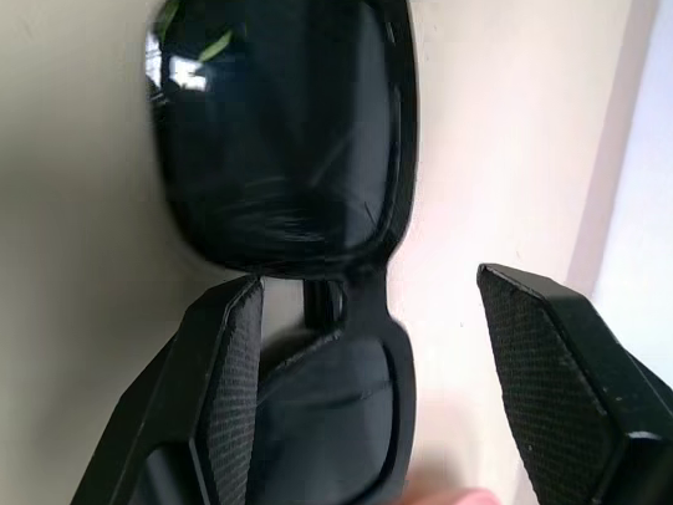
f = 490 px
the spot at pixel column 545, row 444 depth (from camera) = 7.4 centimetres
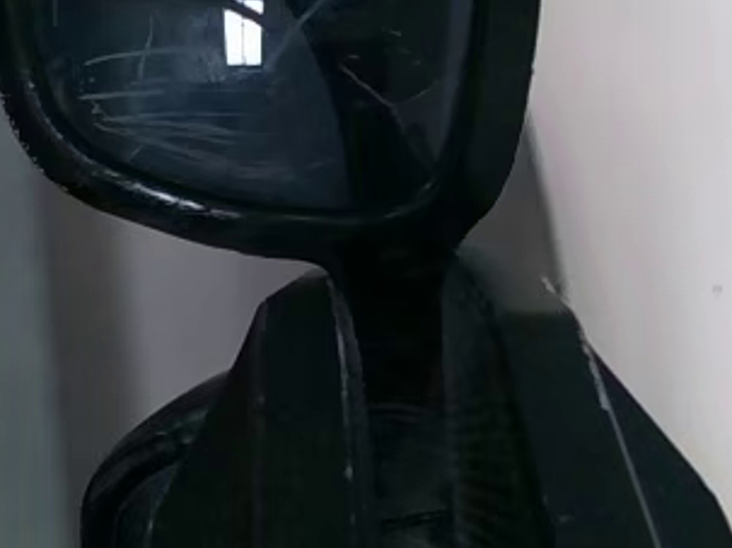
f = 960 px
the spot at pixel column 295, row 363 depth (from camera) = 7.6 centimetres
